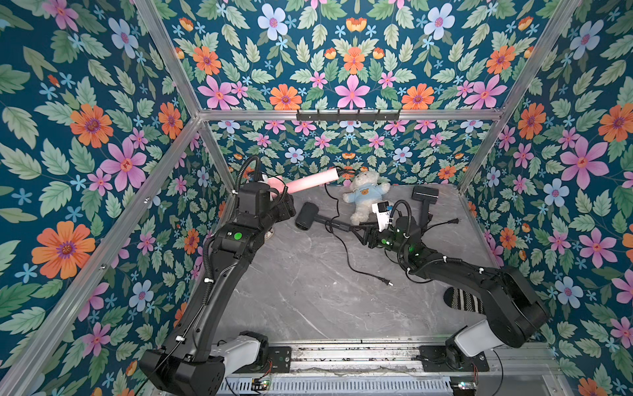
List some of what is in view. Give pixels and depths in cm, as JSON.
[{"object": "black boxy hair dryer", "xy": [428, 195], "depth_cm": 112.2}, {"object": "black hook rail", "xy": [338, 116], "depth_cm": 94.2}]
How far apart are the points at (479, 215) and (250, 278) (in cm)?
105.2
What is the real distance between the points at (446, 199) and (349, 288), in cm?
67.5
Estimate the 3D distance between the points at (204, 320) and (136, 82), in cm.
70.7
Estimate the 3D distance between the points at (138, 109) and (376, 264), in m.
0.928
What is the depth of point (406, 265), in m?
0.678
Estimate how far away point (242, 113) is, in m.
0.951
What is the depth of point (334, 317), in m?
0.837
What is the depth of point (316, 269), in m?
0.952
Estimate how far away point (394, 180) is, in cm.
123.1
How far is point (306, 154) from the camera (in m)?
1.121
